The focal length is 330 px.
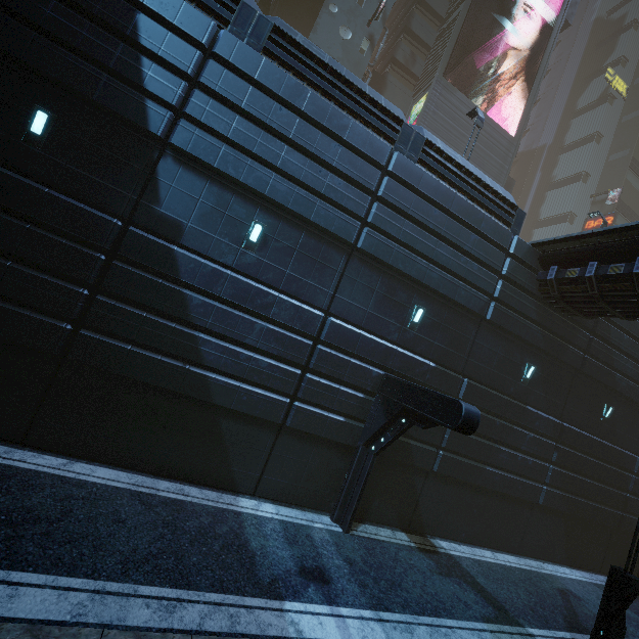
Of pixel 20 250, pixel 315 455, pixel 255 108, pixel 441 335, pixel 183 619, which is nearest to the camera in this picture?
pixel 183 619

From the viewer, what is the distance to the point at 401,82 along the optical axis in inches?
1077

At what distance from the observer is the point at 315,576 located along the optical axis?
24.6 ft

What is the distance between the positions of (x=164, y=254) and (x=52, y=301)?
273 centimetres

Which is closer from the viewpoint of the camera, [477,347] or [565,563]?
[477,347]

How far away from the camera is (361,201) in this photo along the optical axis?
10443 millimetres

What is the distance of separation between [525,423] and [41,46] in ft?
62.6

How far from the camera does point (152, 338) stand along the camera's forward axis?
28.0ft

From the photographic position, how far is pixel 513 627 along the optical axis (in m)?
8.61

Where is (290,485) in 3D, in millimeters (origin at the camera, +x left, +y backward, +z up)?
(896, -10232, -5180)

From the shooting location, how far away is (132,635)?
467 cm

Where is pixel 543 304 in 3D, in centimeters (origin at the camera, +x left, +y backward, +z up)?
(-938, -1372, 64)

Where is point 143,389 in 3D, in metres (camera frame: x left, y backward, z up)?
(4.68, -8.70, -1.85)

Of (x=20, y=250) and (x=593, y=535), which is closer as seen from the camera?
(x=20, y=250)

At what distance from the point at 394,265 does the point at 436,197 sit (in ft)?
9.62

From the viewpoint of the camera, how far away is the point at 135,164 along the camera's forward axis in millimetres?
8432

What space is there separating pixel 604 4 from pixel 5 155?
8215 centimetres

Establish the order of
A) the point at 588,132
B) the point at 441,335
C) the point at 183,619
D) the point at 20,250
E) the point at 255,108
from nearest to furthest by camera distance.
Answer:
the point at 183,619 < the point at 20,250 < the point at 255,108 < the point at 441,335 < the point at 588,132

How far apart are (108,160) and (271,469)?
9590 mm

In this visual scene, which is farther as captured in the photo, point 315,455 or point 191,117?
point 315,455

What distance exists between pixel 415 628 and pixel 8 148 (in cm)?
1413

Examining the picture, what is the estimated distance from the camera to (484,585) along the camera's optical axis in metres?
10.2

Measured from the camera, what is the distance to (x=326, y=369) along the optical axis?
404 inches
